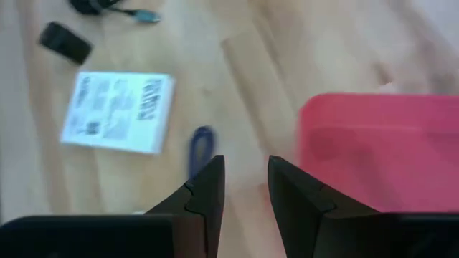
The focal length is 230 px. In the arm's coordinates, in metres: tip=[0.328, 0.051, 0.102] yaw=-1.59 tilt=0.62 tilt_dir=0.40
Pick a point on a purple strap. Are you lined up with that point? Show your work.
Purple strap: at (203, 146)
Spot straight below the gripper: (273, 170)
Error right in the image ≈ -0.068 m
Error up in the image ≈ 0.024 m
Image right, in the arm's axes = (cos(yaw), sin(yaw)) = (cos(-1.59), sin(-1.59)) = (-0.019, -1.000)
Image up, in the arm's axes = (-sin(yaw), cos(yaw)) = (1.000, -0.019)
Move = error right * image right + error up * image up = -0.068 * (-0.019, -1.000) + 0.024 * (1.000, -0.019) = (0.025, 0.068) m
Goal = tip + move = (0.328, 0.051) + (0.025, 0.068) = (0.353, 0.119) m
Distance to move = sqrt(0.025^2 + 0.068^2) = 0.072 m
Lined up (within 0.02 m)? 0.072 >= 0.02, so no
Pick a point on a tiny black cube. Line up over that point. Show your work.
Tiny black cube: at (64, 41)
Spot straight below the gripper: (273, 170)
Error right in the image ≈ -0.223 m
Error up in the image ≈ 0.142 m
Image right, in the arm's axes = (cos(yaw), sin(yaw)) = (cos(-1.59), sin(-1.59)) = (-0.019, -1.000)
Image up, in the arm's axes = (-sin(yaw), cos(yaw)) = (1.000, -0.019)
Move = error right * image right + error up * image up = -0.223 * (-0.019, -1.000) + 0.142 * (1.000, -0.019) = (0.146, 0.220) m
Goal = tip + move = (0.328, 0.051) + (0.146, 0.220) = (0.474, 0.271) m
Distance to move = sqrt(0.146^2 + 0.220^2) = 0.264 m
Lined up to begin with (within 0.02 m)? 0.264 >= 0.02, so no
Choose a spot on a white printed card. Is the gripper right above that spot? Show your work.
White printed card: at (117, 111)
Spot straight below the gripper: (273, 170)
Error right in the image ≈ -0.156 m
Error up in the image ≈ 0.060 m
Image right, in the arm's axes = (cos(yaw), sin(yaw)) = (cos(-1.59), sin(-1.59)) = (-0.019, -1.000)
Image up, in the arm's axes = (-sin(yaw), cos(yaw)) = (1.000, -0.019)
Move = error right * image right + error up * image up = -0.156 * (-0.019, -1.000) + 0.060 * (1.000, -0.019) = (0.063, 0.155) m
Goal = tip + move = (0.328, 0.051) + (0.063, 0.155) = (0.391, 0.206) m
Distance to move = sqrt(0.063^2 + 0.155^2) = 0.167 m
Lined up (within 0.02 m)? 0.167 >= 0.02, so no
